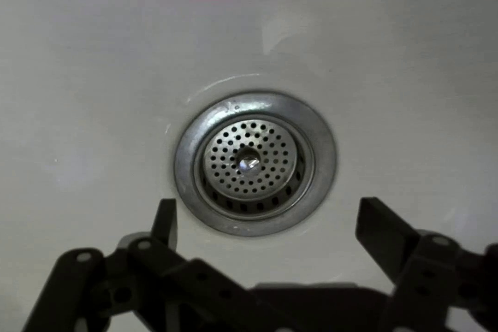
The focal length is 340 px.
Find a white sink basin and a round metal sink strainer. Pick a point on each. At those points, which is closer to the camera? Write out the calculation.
White sink basin: at (63, 86), depth ≈ 20.8 cm
Round metal sink strainer: at (256, 155), depth ≈ 23.4 cm
Compare the depths: 20.8 < 23.4
Closer: white sink basin
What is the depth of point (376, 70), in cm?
20.4
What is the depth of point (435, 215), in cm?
25.1
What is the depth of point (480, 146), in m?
0.22
